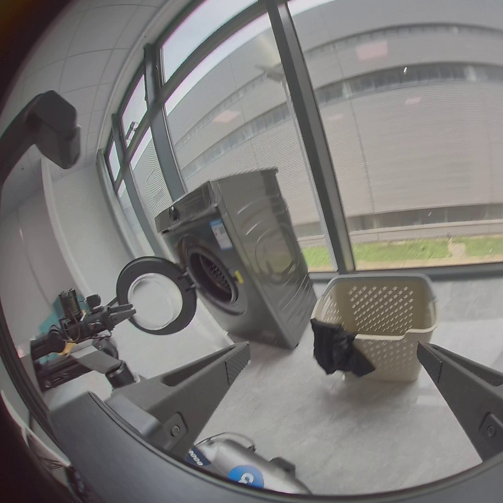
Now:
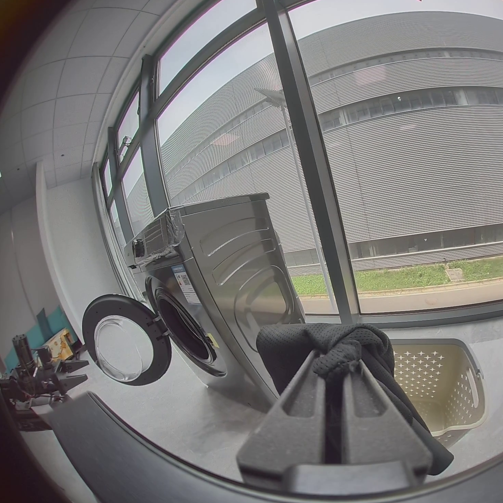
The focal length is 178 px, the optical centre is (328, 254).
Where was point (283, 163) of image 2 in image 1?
[285, 136]
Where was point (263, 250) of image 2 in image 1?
[272, 213]
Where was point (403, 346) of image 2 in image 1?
[380, 282]
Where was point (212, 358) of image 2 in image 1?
[235, 297]
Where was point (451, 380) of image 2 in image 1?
[421, 313]
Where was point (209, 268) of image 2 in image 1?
[238, 222]
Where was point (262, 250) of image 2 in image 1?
[272, 213]
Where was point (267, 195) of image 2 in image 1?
[276, 169]
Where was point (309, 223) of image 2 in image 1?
[310, 191]
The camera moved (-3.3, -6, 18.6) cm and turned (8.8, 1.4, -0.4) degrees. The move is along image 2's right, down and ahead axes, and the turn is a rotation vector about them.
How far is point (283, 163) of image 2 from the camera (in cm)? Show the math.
Same point in image 1: (285, 136)
Lens distortion: too large to triangulate
Depth ≈ 83.0 cm
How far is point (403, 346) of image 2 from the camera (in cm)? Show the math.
Same point in image 1: (380, 282)
Lens distortion: too large to triangulate
Depth ≈ 45.8 cm
